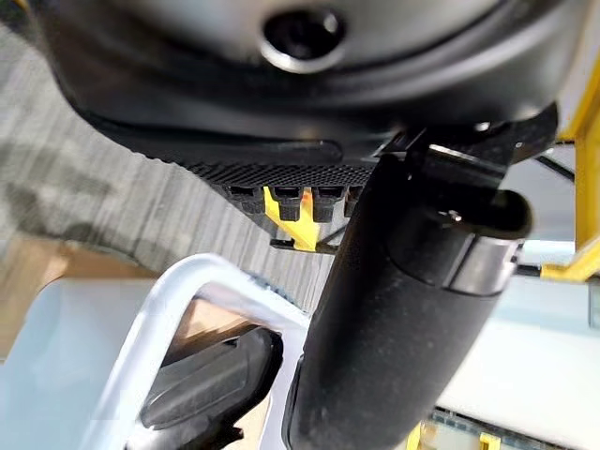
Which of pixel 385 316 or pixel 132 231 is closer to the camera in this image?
pixel 385 316

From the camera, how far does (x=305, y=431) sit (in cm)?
8.0

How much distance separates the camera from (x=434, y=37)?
3.9cm

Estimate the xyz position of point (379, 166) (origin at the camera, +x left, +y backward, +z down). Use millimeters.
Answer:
(-14, -60, -15)

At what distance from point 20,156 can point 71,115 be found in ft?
0.393

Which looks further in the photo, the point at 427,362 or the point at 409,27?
the point at 427,362

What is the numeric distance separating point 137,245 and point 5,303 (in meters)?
0.290

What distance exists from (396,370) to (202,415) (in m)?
0.422

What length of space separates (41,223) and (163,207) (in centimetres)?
24.6

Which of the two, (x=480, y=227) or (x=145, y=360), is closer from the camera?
(x=480, y=227)

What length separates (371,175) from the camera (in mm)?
61

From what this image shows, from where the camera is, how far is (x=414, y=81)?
0.044 m

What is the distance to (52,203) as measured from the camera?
1.772ft

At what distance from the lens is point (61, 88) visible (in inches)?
1.98

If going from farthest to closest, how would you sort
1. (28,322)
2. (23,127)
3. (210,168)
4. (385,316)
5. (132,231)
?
(132,231)
(23,127)
(28,322)
(210,168)
(385,316)

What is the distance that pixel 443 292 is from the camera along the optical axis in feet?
0.175

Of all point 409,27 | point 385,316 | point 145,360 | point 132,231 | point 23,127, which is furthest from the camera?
point 132,231

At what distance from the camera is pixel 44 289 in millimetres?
374

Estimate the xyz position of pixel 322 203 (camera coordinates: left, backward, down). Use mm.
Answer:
(-4, -151, -18)

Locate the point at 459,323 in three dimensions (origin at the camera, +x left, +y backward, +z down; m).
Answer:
(-0.029, -0.056, 0.017)

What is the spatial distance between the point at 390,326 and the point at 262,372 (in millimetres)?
501

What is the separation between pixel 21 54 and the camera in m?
0.475

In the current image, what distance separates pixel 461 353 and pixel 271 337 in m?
0.497
